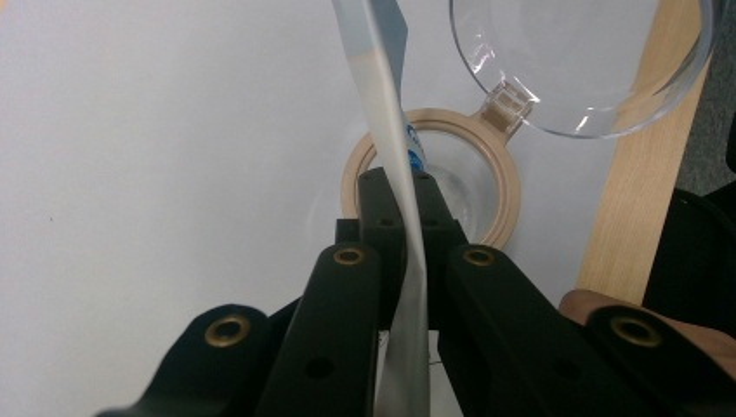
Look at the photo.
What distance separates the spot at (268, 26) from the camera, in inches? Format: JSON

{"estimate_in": 11.5}

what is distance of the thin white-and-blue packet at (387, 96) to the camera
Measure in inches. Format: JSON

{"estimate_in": 3.9}

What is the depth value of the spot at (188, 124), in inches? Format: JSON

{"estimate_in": 11.3}

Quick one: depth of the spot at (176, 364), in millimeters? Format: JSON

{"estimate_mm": 54}

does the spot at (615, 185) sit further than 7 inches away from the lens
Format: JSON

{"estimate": true}

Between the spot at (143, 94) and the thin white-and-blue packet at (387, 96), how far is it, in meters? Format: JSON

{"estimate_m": 0.275}

